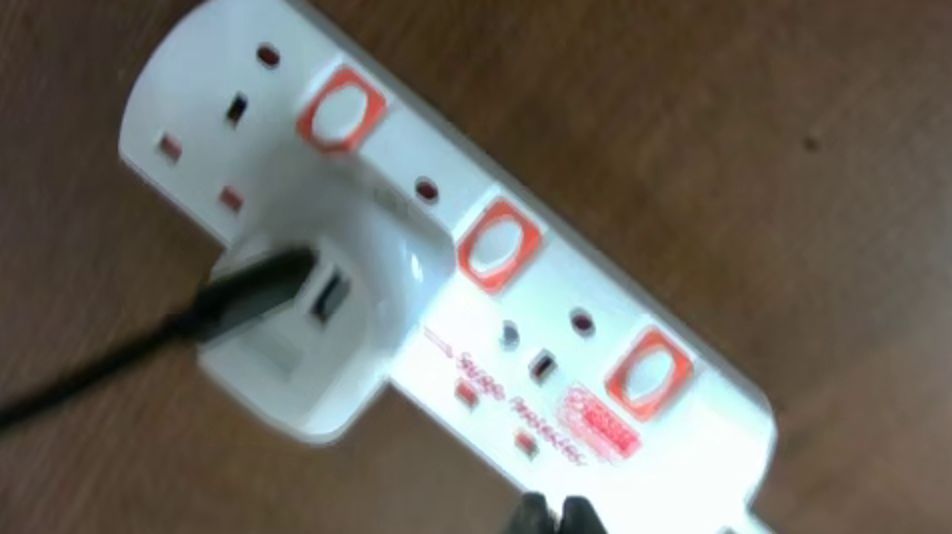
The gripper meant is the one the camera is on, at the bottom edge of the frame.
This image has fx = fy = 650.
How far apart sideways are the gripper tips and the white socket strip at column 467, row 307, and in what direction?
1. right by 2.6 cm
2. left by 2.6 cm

2

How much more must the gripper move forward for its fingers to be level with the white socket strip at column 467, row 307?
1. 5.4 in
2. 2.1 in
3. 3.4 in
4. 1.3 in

3

